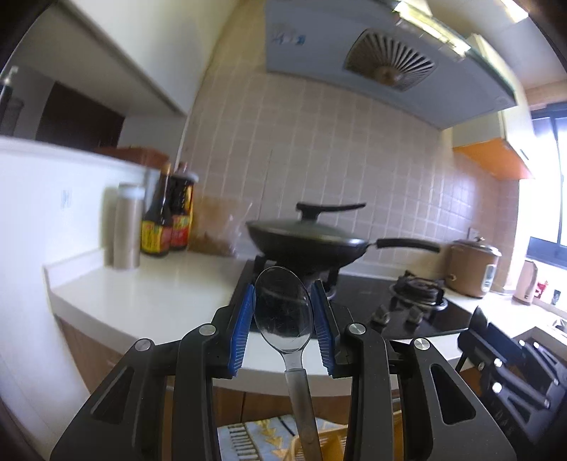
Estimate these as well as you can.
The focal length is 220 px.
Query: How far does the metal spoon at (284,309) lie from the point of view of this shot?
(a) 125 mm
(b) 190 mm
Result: (a) 125 mm
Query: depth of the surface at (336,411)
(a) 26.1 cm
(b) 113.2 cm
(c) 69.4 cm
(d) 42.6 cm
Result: (a) 26.1 cm
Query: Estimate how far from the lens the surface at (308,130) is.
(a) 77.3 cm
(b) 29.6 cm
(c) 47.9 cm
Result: (a) 77.3 cm
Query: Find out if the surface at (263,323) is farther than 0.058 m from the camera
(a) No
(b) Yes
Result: (b) Yes
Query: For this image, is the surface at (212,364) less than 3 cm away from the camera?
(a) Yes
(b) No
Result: (b) No
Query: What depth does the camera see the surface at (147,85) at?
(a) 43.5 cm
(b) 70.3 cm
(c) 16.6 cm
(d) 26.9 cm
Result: (a) 43.5 cm
